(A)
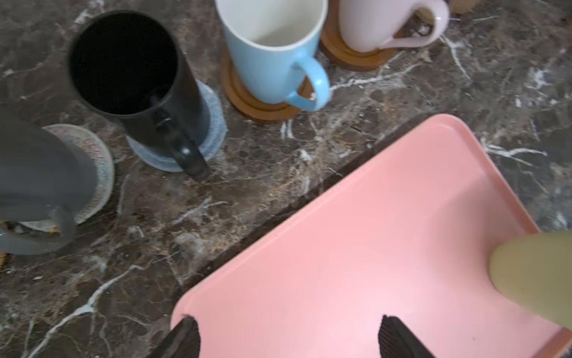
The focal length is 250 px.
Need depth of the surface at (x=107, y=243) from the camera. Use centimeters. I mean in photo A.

roughly 26.0 centimeters

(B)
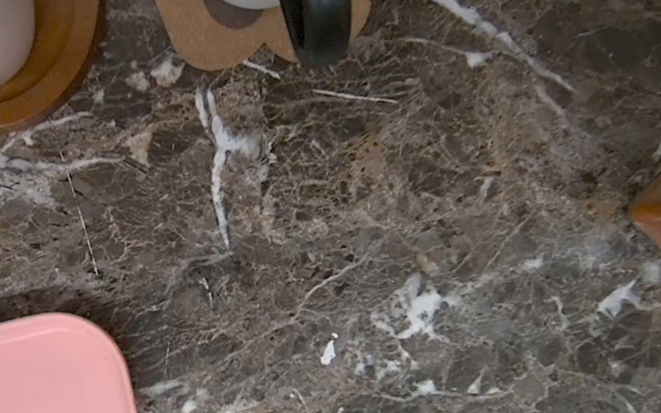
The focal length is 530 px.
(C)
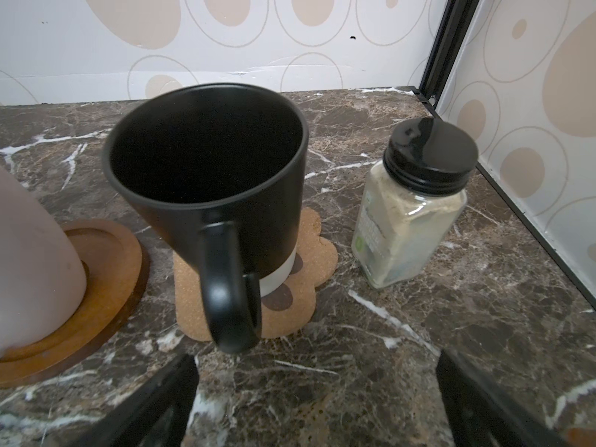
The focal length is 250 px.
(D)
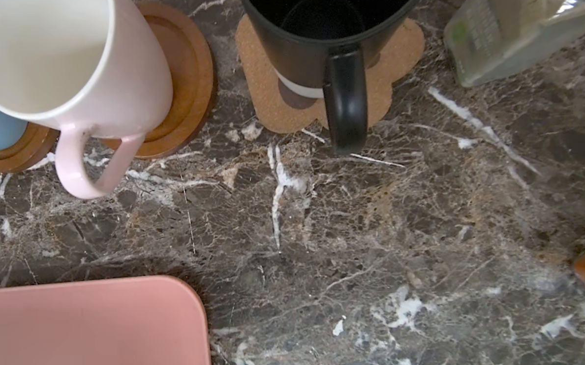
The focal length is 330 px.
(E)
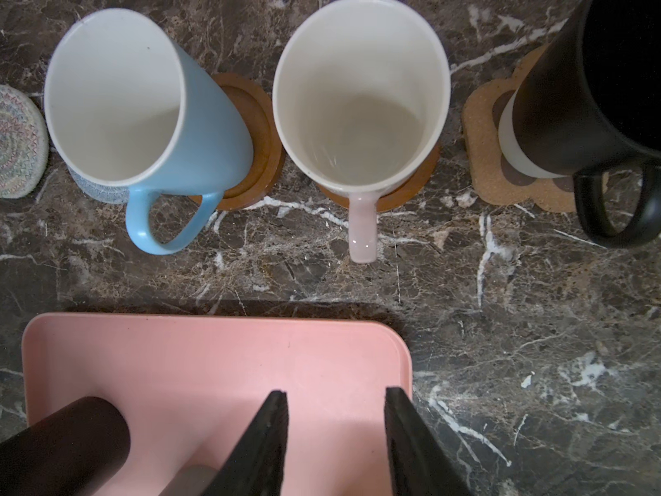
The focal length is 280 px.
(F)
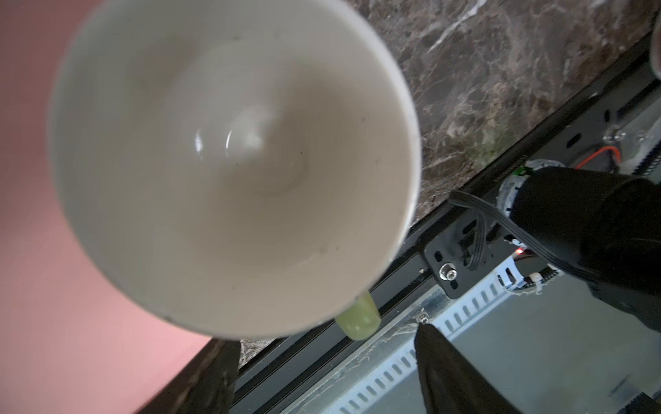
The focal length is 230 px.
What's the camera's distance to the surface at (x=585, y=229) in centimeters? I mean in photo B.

roughly 28.3 centimeters

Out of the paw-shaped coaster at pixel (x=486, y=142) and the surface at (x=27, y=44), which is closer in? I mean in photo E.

the paw-shaped coaster at pixel (x=486, y=142)

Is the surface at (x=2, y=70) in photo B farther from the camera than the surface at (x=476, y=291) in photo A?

no

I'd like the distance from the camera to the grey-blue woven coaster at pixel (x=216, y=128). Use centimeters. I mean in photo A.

roughly 28.2 centimeters

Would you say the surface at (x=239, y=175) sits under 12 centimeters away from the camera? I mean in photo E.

no

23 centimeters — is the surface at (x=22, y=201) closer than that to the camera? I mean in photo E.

no

